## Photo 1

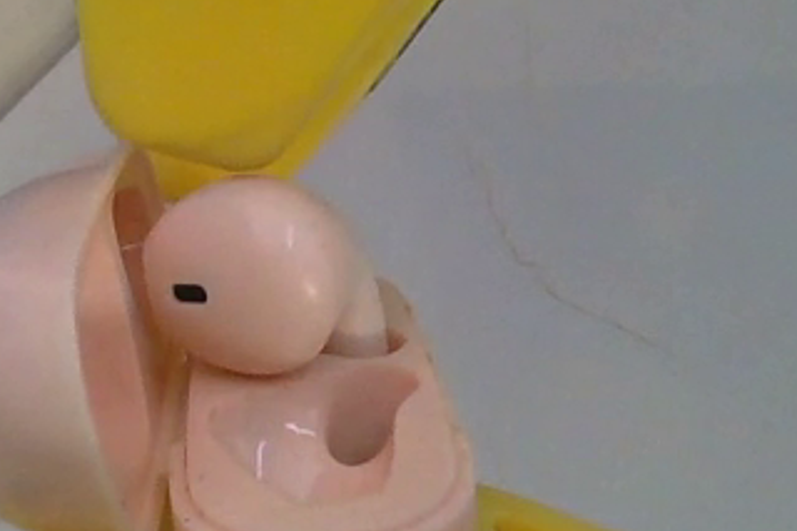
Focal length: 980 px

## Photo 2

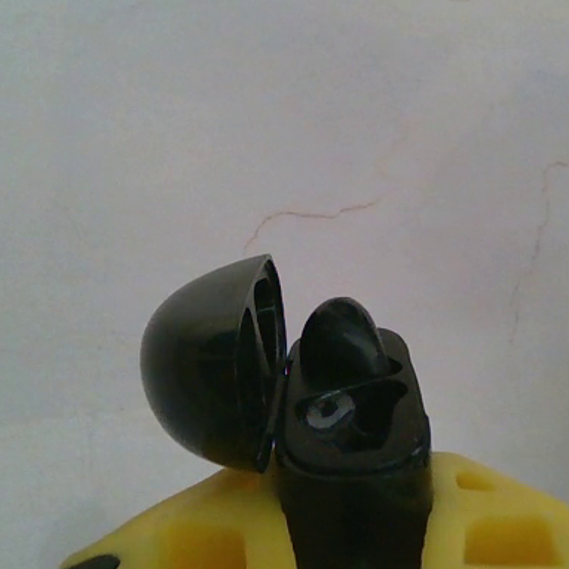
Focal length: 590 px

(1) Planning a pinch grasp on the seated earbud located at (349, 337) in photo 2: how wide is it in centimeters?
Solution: 1.2 centimetres
